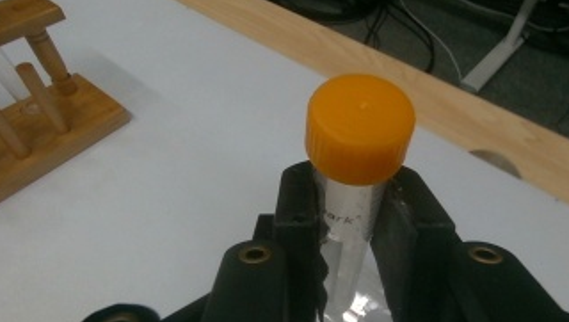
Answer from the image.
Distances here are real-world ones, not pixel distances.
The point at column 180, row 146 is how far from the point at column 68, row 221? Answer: 3.5 inches
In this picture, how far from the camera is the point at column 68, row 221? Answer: 10.2 inches
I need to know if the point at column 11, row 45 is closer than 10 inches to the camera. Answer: nope
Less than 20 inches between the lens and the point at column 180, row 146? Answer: yep
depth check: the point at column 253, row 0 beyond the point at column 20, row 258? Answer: yep
